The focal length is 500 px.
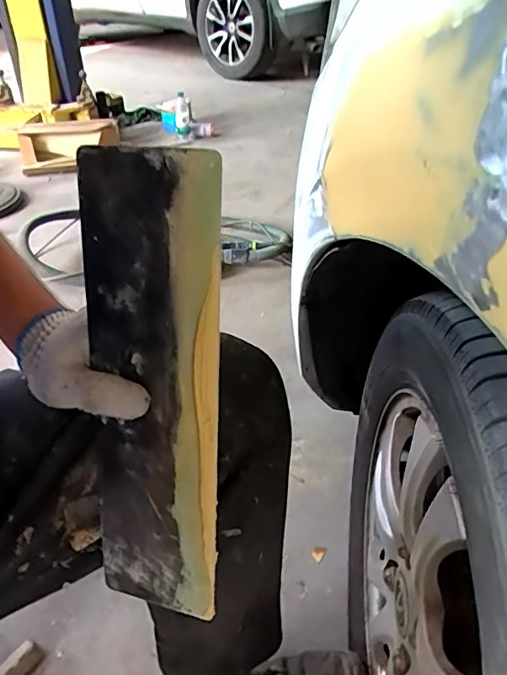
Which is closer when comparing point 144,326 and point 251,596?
point 144,326

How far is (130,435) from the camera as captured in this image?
33.7 cm

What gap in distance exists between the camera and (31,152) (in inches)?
87.40

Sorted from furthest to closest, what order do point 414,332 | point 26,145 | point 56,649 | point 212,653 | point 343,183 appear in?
1. point 26,145
2. point 56,649
3. point 343,183
4. point 212,653
5. point 414,332

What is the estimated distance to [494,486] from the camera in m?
0.250

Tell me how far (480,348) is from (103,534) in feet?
0.957

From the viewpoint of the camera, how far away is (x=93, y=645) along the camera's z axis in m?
0.680

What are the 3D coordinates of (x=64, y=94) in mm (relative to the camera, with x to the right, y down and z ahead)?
(-897, -1152, 2389)

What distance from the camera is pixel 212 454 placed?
0.317 meters

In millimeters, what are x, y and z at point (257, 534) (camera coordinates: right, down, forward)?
(3, 159, 405)

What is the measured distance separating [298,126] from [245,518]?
253.4cm

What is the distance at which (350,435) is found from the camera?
883mm

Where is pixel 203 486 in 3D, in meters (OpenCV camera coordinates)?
(-0.033, 0.097, 0.329)

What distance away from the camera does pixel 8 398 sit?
396 millimetres

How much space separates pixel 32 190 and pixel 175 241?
215.2 centimetres

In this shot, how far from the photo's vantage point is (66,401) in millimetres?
321

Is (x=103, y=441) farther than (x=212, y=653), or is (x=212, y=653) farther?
(x=212, y=653)

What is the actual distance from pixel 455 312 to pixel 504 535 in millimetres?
158

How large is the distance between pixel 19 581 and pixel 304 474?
1.952 feet

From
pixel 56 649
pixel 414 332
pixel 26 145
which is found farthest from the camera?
pixel 26 145

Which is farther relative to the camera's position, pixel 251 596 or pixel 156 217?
pixel 251 596

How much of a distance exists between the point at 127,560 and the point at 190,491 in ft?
0.293

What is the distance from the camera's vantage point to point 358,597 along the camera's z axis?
0.643 metres
